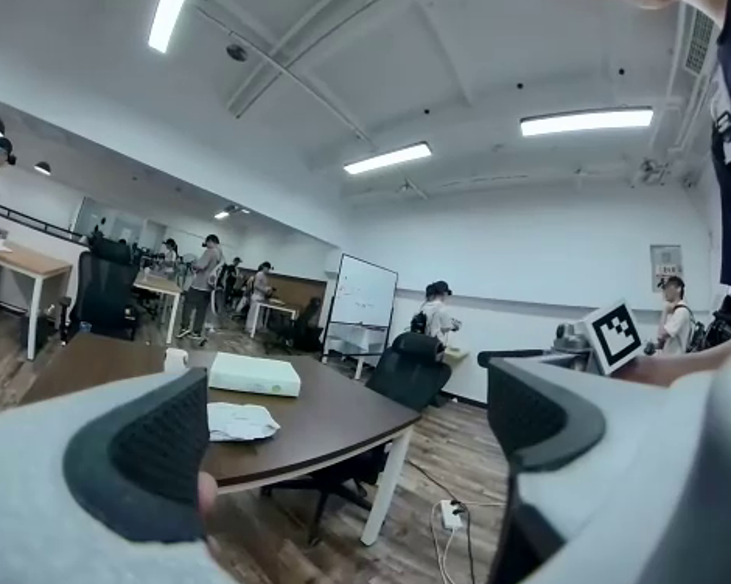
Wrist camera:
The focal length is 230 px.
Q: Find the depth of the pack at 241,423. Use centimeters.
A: 54.3 cm
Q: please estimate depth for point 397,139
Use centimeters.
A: 268.3 cm
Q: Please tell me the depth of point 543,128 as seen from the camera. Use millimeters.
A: 1482 mm
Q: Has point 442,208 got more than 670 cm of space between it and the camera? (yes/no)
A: no
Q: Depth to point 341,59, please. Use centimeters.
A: 176.8 cm
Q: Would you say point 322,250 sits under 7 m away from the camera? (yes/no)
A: yes
